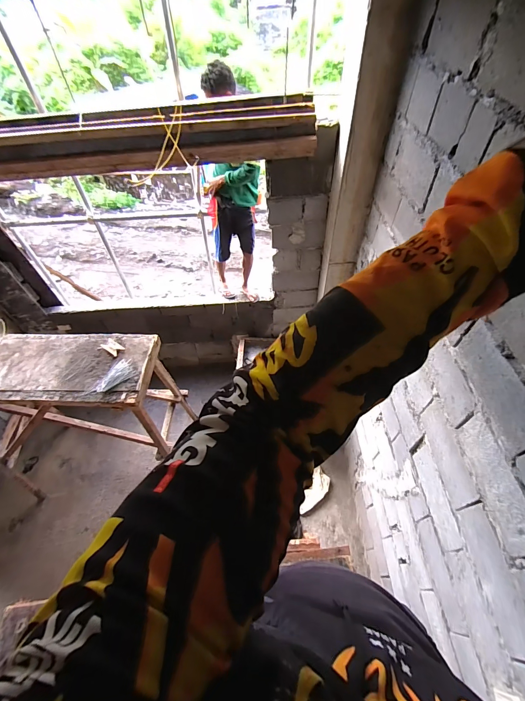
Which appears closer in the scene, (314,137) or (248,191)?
(314,137)

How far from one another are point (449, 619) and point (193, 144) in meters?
2.395

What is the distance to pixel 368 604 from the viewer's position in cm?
34.3

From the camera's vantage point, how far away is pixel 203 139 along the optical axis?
1603mm

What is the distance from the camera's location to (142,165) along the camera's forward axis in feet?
5.679

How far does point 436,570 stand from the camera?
1.281 m

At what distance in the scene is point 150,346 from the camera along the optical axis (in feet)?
5.422

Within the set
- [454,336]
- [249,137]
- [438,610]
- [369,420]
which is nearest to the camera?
[454,336]

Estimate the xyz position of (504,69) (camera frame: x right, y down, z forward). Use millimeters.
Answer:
(640, -743, 821)

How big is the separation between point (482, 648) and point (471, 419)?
2.492 ft

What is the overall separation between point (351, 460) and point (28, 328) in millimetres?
2618

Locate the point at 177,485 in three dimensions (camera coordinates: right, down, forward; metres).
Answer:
(-0.049, 0.078, 0.179)

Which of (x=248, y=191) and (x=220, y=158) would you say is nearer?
(x=220, y=158)

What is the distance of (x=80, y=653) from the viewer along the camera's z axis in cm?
12.6

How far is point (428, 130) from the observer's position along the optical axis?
3.865 ft

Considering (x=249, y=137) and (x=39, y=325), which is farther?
(x=39, y=325)

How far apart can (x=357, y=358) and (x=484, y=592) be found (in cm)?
129.6

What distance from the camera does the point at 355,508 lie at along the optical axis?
7.438 ft

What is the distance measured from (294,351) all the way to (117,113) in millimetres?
2124

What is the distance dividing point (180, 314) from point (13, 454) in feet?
4.707

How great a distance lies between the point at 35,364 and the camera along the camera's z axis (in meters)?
1.543

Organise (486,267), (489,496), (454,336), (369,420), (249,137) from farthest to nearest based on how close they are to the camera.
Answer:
(369,420) > (249,137) > (454,336) > (489,496) > (486,267)

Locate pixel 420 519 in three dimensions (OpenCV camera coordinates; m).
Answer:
(0.707, 0.754, 1.388)
